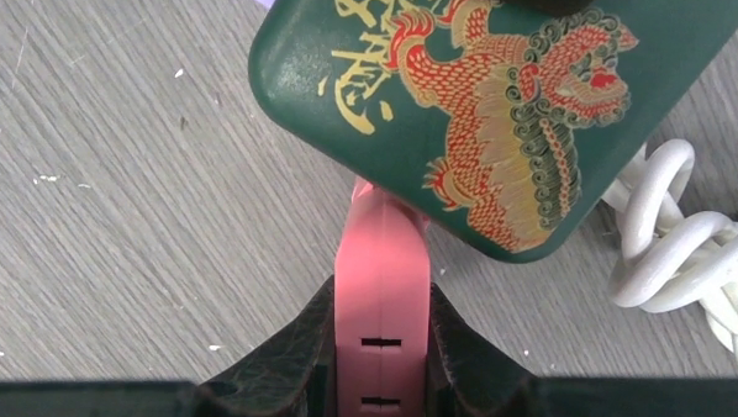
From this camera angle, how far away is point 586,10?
2.56 inches

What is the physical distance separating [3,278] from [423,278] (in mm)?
166

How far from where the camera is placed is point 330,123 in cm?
7.3

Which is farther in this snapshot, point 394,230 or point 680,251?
point 680,251

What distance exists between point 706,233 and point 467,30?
0.374 ft

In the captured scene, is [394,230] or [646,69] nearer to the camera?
[646,69]

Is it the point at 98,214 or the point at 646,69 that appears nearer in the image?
the point at 646,69

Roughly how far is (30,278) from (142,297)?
38mm

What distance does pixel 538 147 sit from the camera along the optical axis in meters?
0.072

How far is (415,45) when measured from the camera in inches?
2.69

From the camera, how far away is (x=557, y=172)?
74 millimetres

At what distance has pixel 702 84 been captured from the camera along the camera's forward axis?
0.522 feet

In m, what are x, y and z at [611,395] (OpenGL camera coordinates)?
(0.015, -0.012, -0.032)

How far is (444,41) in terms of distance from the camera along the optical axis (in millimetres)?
68

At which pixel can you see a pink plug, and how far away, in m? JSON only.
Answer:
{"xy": [380, 296], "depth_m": 0.093}

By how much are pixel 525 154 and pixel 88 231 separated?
159mm

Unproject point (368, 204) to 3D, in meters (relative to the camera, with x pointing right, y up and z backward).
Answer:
(0.000, 0.001, -0.105)

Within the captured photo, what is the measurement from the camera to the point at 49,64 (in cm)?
16.6
